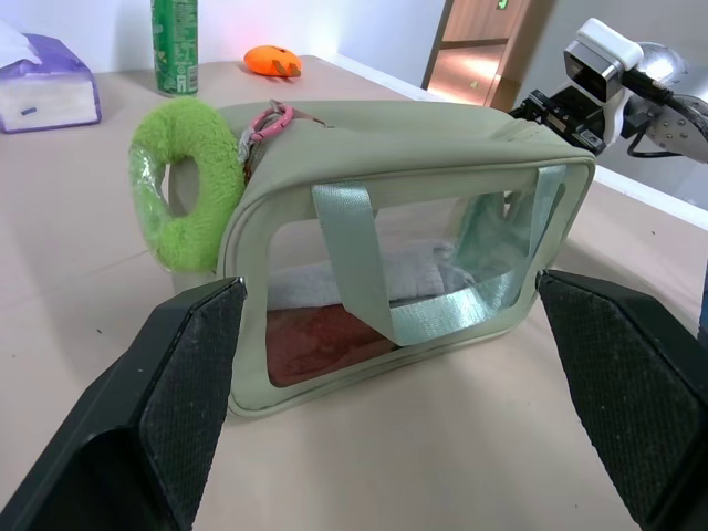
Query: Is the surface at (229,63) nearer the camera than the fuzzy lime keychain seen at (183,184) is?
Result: No.
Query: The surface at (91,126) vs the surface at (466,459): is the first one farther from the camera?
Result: Yes.
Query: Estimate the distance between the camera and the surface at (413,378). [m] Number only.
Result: 0.285
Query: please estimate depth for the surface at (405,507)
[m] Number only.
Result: 0.217
